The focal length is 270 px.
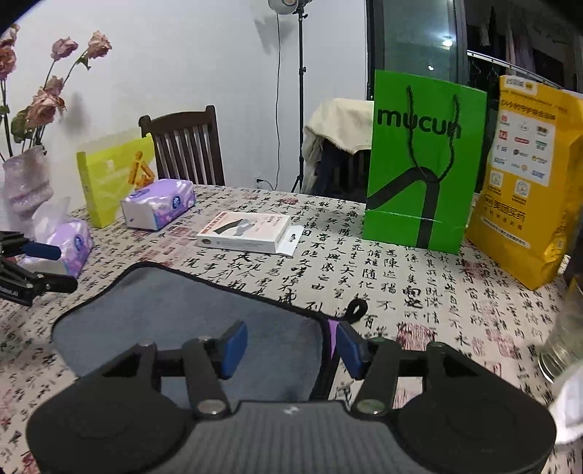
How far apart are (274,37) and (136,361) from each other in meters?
1.83

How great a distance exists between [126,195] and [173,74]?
2.190 ft

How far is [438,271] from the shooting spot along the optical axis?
348 millimetres

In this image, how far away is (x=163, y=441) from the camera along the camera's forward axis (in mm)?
40

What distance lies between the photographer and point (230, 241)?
0.39 m

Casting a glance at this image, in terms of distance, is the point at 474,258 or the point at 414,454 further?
the point at 474,258

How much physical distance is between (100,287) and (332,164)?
1097 millimetres

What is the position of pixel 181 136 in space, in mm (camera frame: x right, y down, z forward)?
(-453, -512, 954)

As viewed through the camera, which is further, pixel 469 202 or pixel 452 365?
pixel 469 202

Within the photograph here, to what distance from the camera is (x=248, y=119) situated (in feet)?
4.38

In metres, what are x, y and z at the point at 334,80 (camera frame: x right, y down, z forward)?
(0.257, -1.130, 1.396)

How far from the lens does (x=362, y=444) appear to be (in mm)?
44

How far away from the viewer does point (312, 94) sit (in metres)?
1.43

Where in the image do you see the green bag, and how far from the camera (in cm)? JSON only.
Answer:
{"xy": [422, 164], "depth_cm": 33.9}

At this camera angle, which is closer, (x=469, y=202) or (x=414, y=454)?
(x=414, y=454)

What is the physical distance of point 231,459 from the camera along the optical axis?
0.04 meters

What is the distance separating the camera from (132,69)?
643 millimetres

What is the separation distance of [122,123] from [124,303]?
0.78 m
